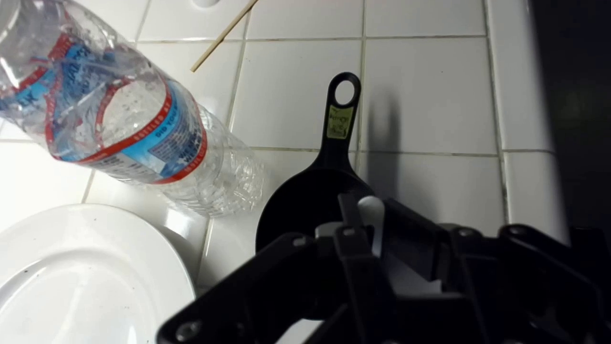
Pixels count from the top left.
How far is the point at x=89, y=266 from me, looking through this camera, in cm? Its depth is about 26.1 cm.
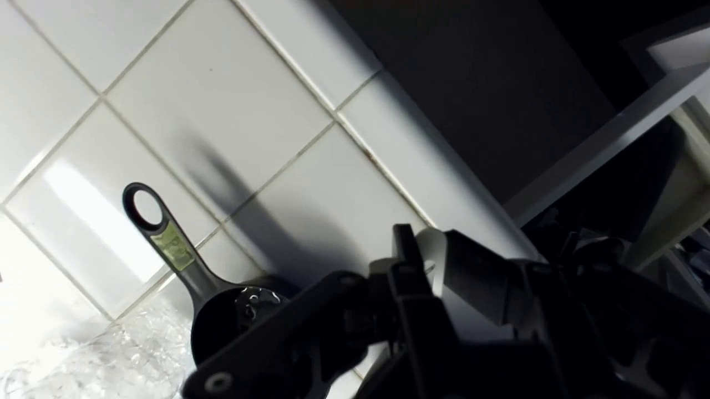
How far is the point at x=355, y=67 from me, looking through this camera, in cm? Its depth is about 24.6 cm.
